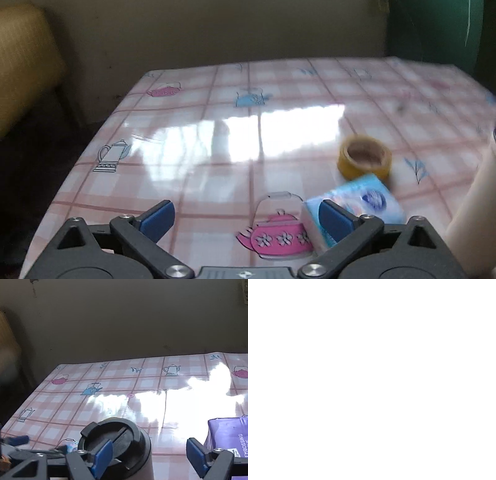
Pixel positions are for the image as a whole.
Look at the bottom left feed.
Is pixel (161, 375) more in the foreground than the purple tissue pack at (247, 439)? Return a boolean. False
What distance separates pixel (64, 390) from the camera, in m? 0.570 m or so.
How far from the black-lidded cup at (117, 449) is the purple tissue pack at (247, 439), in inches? Roughly 6.3 in.
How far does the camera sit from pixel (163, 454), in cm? That's 29.4 cm.
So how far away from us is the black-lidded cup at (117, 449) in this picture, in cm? It's roughly 17.8 cm from the lens.
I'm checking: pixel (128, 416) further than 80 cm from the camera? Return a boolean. False
